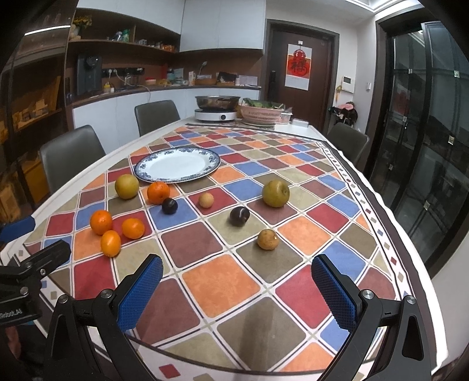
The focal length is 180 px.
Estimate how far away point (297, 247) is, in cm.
24.2
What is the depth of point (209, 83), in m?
1.91
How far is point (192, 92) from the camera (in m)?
1.86
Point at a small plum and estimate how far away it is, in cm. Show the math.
Location: (239, 216)
Opposite edges: (234, 225), (243, 206)
Apparent size = √((243 - 234)² + (225 - 206)²) = 21 px
Actual size ≈ 3.2 cm
Depth = focal length × actual size / apparent size = 180 × 3.2 / 21 = 27.4 cm
